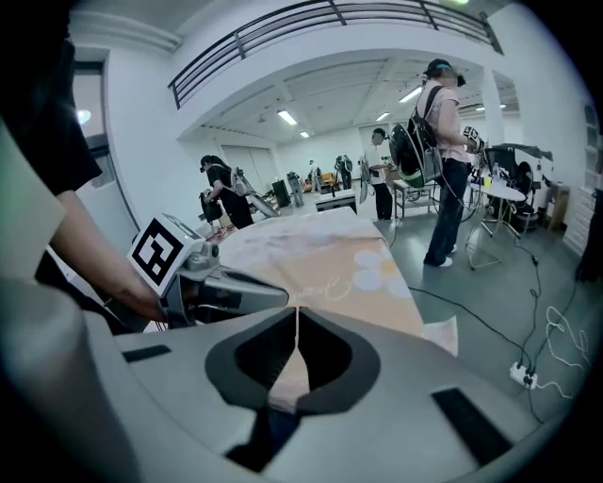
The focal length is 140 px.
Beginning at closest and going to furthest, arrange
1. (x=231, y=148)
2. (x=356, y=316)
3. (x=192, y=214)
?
(x=356, y=316)
(x=192, y=214)
(x=231, y=148)

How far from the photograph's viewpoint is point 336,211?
0.643 metres

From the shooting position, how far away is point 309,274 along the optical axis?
1.136 ft

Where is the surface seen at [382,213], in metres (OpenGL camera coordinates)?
(1.415, 0.429, -2.220)

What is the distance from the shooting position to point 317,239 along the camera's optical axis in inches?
17.27

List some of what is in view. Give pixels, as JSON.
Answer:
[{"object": "tablecloth", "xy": [287, 378]}]

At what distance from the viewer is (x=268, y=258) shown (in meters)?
0.454

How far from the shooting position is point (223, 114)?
2236 millimetres

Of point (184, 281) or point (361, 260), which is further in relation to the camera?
point (361, 260)

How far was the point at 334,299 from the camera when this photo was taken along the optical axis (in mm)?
263

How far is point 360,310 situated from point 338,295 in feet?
0.176

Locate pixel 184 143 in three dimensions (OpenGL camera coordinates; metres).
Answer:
(-2.255, 1.865, -2.040)

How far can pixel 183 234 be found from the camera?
124 millimetres

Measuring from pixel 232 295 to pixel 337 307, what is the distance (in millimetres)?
190

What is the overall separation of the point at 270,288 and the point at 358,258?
0.811 ft

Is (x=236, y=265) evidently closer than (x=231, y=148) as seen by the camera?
Yes

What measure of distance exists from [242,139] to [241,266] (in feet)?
16.263

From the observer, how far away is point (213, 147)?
278.6 centimetres
